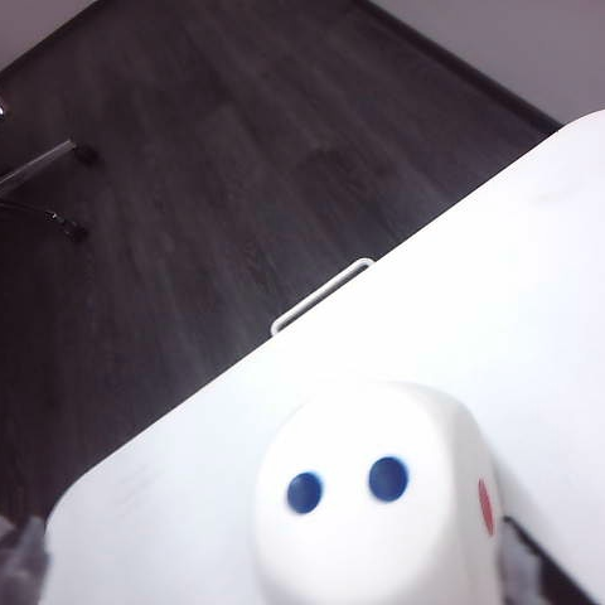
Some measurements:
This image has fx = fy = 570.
Input: Compute the lateral displacement of the dice near (x=380, y=503) from the center of the fingertips.
Output: Right 2.7 cm.
Input: What is the depth gap between the gripper fingertips and the dice near (x=380, y=503), along the approach direction only?
Output: 6.9 cm.
